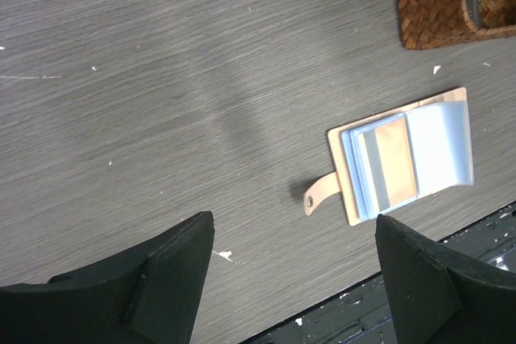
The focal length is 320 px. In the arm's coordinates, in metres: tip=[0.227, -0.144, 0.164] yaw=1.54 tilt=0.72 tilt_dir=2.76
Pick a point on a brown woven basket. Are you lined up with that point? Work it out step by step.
Brown woven basket: pixel (441, 22)
Spot straight below the gripper: (246, 167)
Error right in the picture ≈ 0.153 m
Error up in the picture ≈ 0.121 m
Picture right, in the arm's axes = (cos(yaw), sin(yaw)) = (cos(1.54), sin(1.54)) = (0.031, 1.000)
Picture up, in the arm's axes = (-sin(yaw), cos(yaw)) = (-1.000, 0.031)
Move = error right × picture right + error up × picture up = 0.153 × (0.031, 1.000) + 0.121 × (-1.000, 0.031) = (-0.116, 0.157) m
Goal = tip + move = (0.227, -0.144) + (-0.116, 0.157) = (0.111, 0.013) m
Length of the move = √((-0.116)² + 0.157²) = 0.195 m
Lined up (within 0.02 m)? 0.195 ≥ 0.02, so no
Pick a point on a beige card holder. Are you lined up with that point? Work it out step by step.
Beige card holder: pixel (332, 184)
Spot straight below the gripper: (246, 167)
Error right in the picture ≈ 0.084 m
Error up in the picture ≈ -0.021 m
Picture right, in the arm's axes = (cos(yaw), sin(yaw)) = (cos(1.54), sin(1.54)) = (0.031, 1.000)
Picture up, in the arm's axes = (-sin(yaw), cos(yaw)) = (-1.000, 0.031)
Move = error right × picture right + error up × picture up = 0.084 × (0.031, 1.000) + (-0.021) × (-1.000, 0.031) = (0.024, 0.083) m
Goal = tip + move = (0.227, -0.144) + (0.024, 0.083) = (0.251, -0.061) m
Length of the move = √(0.024² + 0.083²) = 0.086 m
Lined up (within 0.02 m)? 0.086 ≥ 0.02, so no
